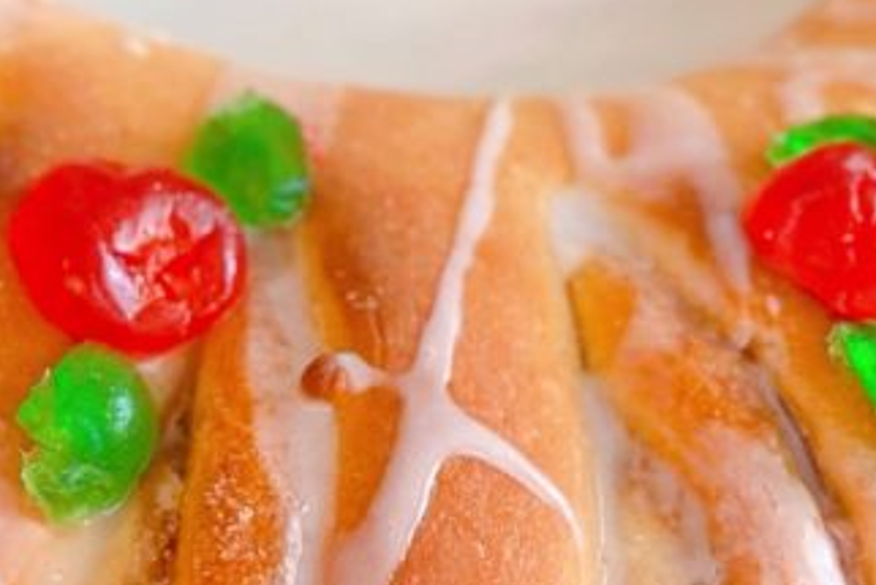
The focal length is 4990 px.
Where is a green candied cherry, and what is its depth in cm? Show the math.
Pixel: (85, 436)
Edge pixels: (63, 518), (107, 349)
Size in the image = √((107 - 63)² + (518 - 349)²) = 175 px
Real size ≈ 1.5 cm
Distance from the camera = focal length × real size / size in the image = 4990 × 1.5 / 175 = 42.8 cm
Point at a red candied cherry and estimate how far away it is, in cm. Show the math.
Pixel: (126, 254)
Edge pixels: (9, 227), (246, 278)
Size in the image = √((246 - 9)² + (278 - 227)²) = 242 px
Real size ≈ 2.2 cm
Distance from the camera = focal length × real size / size in the image = 4990 × 2.2 / 242 = 45.4 cm
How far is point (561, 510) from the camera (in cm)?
43.9
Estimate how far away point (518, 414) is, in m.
0.443
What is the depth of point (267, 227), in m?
0.459
